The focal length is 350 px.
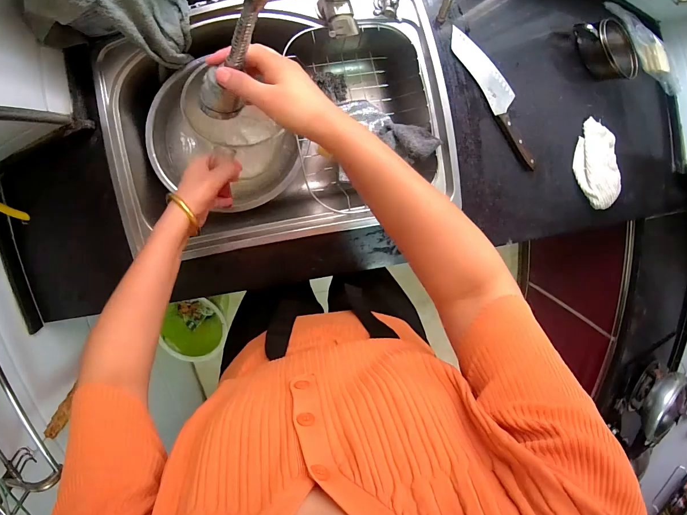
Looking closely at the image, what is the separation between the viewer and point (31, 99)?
0.30 m

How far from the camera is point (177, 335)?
110.4cm

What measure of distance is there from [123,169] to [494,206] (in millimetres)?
651

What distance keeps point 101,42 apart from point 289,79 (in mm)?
410

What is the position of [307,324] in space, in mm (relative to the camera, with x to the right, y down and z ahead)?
(-48, 91, 477)

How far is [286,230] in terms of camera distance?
558 millimetres

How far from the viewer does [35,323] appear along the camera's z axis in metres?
0.48

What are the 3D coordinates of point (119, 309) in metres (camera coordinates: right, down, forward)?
(-0.226, 0.053, 0.305)

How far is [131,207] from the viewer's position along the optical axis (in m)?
0.50

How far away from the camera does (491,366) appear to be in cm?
24.0

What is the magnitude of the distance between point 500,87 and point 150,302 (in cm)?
65.4

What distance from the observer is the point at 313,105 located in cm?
29.7

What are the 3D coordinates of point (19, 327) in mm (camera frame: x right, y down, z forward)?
(-600, 129, 443)

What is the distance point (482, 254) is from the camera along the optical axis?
302 millimetres

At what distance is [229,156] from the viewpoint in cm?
43.1
